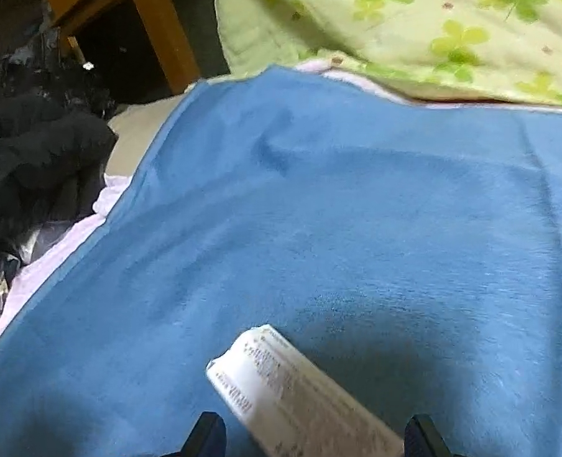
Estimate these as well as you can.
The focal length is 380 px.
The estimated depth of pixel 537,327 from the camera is 16.0 cm.
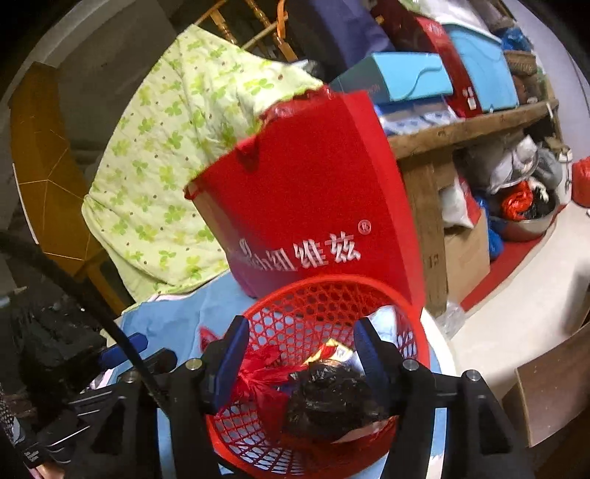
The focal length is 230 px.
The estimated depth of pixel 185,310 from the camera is 76.1 cm.
